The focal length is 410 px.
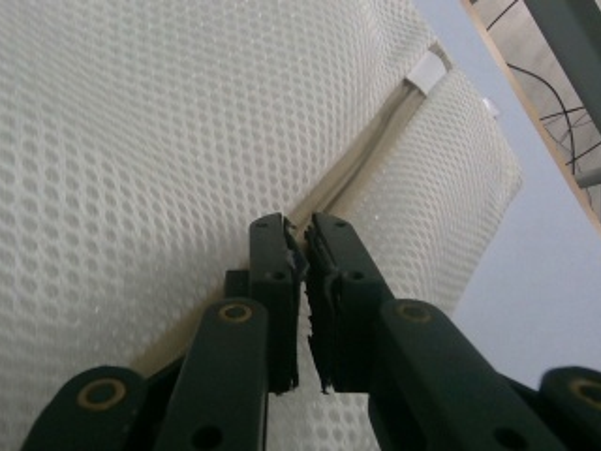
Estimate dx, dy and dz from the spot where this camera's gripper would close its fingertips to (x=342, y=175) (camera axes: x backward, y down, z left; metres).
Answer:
(-0.031, -0.024, -0.016)

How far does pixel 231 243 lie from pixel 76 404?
2.27 inches

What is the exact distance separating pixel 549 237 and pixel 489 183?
0.215 ft

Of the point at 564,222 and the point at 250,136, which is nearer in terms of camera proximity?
the point at 250,136

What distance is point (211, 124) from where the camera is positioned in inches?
4.62

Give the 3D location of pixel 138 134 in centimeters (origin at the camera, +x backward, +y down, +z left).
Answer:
(-10.4, -2.4, 4.3)

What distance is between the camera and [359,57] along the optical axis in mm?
159

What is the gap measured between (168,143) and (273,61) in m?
0.050

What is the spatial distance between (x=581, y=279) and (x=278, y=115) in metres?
0.208

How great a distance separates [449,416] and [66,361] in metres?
0.074

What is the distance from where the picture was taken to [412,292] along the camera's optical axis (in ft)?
0.480

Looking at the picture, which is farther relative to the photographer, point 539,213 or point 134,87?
point 539,213

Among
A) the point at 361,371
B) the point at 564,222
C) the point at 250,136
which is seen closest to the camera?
the point at 361,371

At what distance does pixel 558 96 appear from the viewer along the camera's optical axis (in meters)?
1.663

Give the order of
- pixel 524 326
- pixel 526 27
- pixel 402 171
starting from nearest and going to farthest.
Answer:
pixel 402 171, pixel 524 326, pixel 526 27

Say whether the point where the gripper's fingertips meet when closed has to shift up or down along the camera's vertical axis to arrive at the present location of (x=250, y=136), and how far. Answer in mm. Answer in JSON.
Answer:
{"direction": "up", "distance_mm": 34}

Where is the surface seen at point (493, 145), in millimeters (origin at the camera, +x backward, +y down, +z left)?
(-199, -37, -89)

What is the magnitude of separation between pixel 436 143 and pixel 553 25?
1249 mm

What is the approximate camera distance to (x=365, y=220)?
0.140 meters

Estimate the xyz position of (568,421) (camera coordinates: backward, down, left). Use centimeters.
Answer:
(-5.4, 2.5, -3.3)

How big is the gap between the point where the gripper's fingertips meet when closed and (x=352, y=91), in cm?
7.2

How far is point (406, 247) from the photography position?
14.9 centimetres

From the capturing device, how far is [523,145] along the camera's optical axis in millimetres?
236

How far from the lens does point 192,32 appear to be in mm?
120

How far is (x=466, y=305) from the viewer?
0.576 ft

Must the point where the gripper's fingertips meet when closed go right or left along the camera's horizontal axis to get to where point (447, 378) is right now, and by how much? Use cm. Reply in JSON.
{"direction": "right", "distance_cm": 2.1}

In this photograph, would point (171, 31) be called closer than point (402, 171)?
Yes
